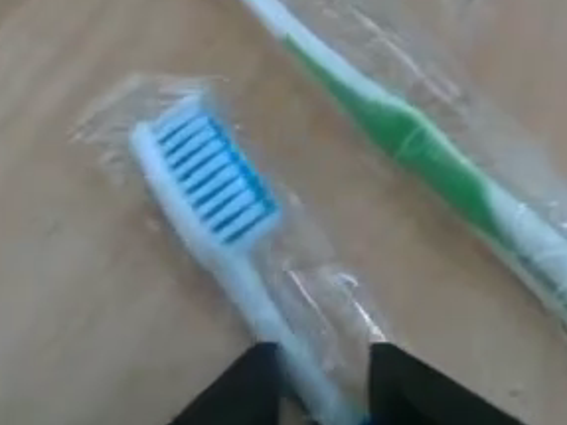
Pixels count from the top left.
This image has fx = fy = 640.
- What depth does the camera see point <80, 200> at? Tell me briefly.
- Close to 10.0 centimetres.
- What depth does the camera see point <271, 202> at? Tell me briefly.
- Close to 10.9 centimetres.
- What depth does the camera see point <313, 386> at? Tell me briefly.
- Close to 9.9 centimetres.
